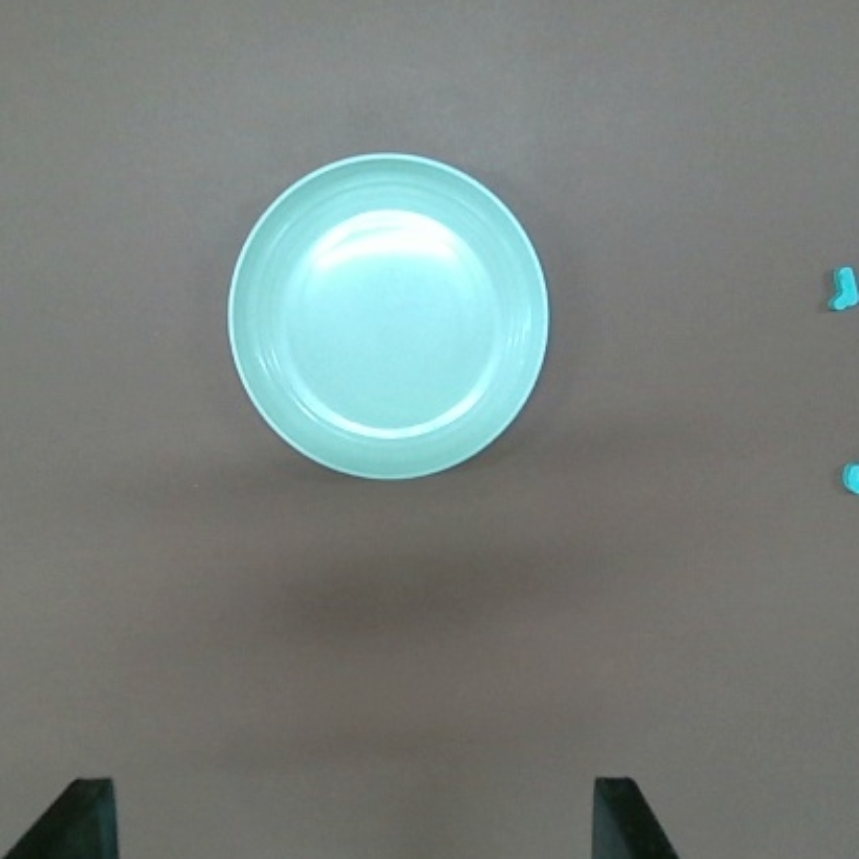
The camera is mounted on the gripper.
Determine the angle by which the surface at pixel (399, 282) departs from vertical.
90 degrees

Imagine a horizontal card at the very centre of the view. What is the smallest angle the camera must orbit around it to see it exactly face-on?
10 degrees

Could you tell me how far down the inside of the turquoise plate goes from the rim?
0.7 inches

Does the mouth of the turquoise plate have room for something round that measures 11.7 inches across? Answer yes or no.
No

